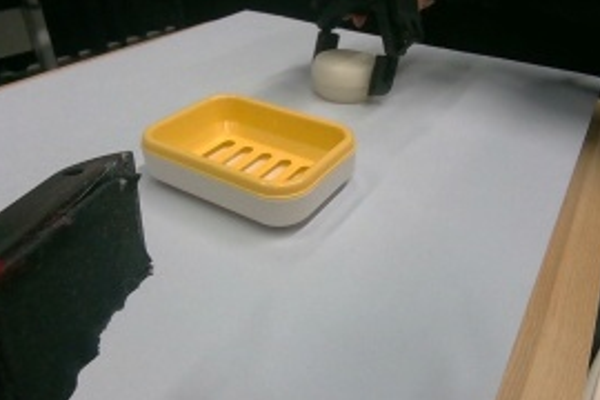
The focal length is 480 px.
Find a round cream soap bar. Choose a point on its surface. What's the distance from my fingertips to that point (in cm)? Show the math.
Where the fingertips would meet: pixel (374, 187), depth ≈ 11.4 cm
Round cream soap bar: pixel (341, 70), depth ≈ 44.7 cm
Forward = object depth - fingertip depth = 44.7 - 11.4 = 33.3 cm
Right of the fingertips ≈ -0.3 cm
Down from the fingertips ≈ -8.7 cm
Distance = √(forward² + right² + down²) = √(33.3² + (-0.3)² + (-8.7)²) = 34.4 cm
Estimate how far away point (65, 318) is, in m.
0.07
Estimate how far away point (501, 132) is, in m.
0.42
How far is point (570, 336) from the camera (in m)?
0.26
